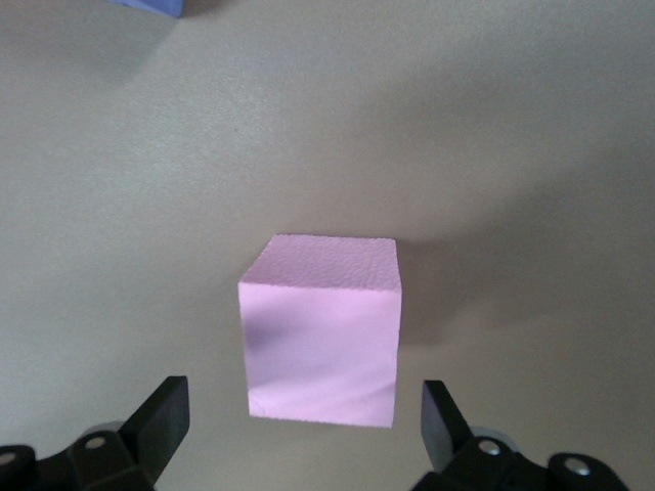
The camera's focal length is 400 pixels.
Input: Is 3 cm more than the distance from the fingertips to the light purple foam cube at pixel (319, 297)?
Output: no
